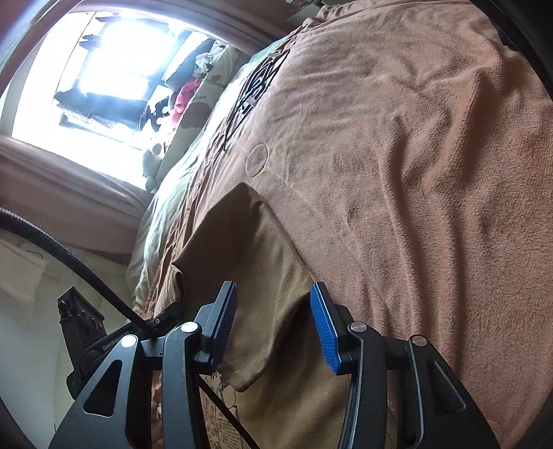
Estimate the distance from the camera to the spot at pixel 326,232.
It's about 0.6ft away.
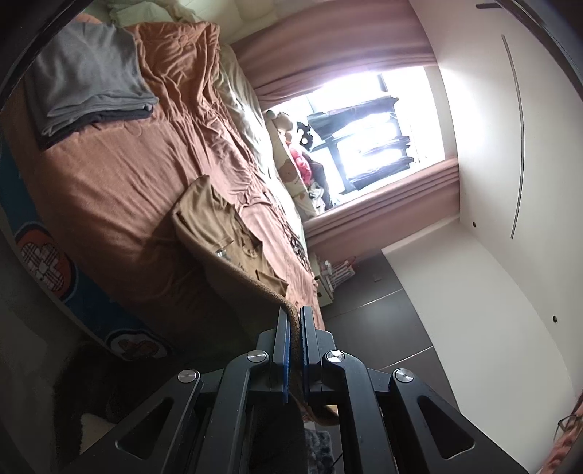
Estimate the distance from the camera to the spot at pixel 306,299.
It's about 3.7ft away.
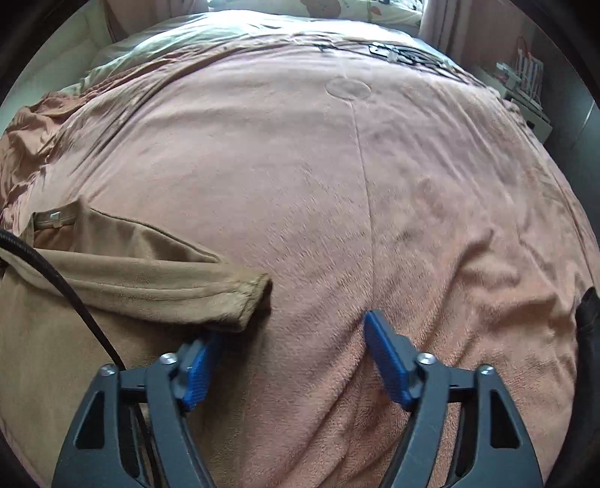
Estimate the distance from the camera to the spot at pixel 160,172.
It's about 0.6ft away.
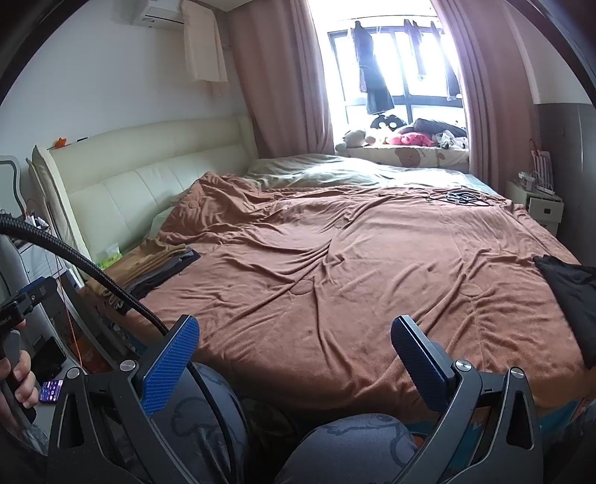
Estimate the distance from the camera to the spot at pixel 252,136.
It's about 5.9ft away.
